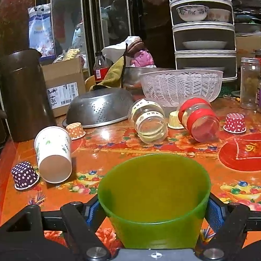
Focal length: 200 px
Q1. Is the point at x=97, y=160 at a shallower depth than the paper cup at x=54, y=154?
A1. No.

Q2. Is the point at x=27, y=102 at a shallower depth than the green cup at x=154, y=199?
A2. No.

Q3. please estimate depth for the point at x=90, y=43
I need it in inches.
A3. ~46.5 inches.

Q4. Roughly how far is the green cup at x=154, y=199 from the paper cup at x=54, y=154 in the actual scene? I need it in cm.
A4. ~17.6 centimetres.

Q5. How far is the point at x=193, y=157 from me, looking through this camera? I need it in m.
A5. ~0.308 metres.

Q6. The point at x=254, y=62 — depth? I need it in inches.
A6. ~17.4 inches.

